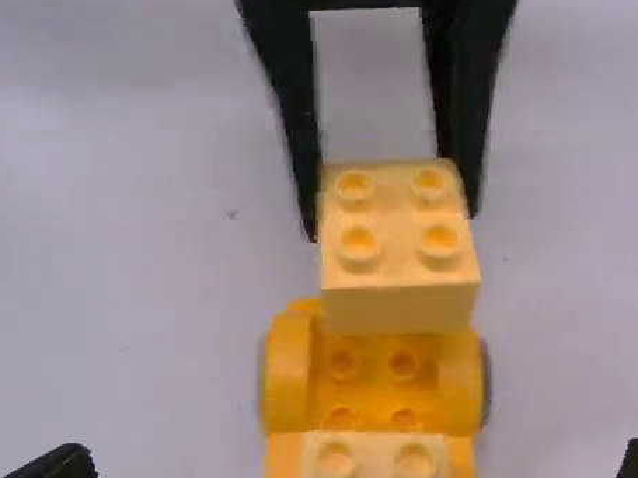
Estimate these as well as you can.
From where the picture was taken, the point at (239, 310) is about 7.3 inches away.
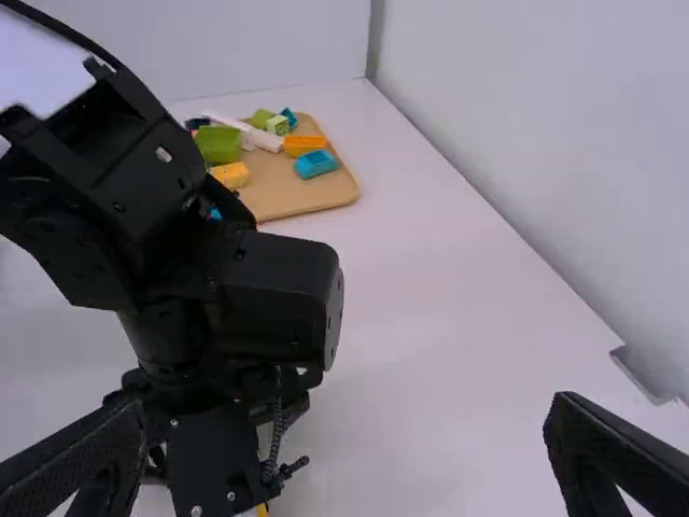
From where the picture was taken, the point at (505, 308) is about 19.4 inches away.
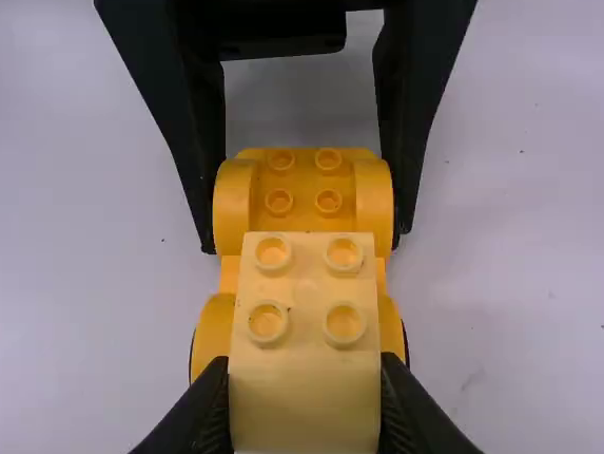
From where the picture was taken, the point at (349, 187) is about 5.2 inches away.
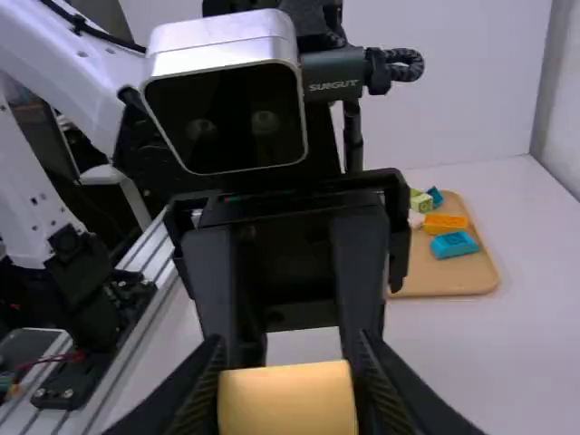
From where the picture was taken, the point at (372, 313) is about 4.2 inches away.
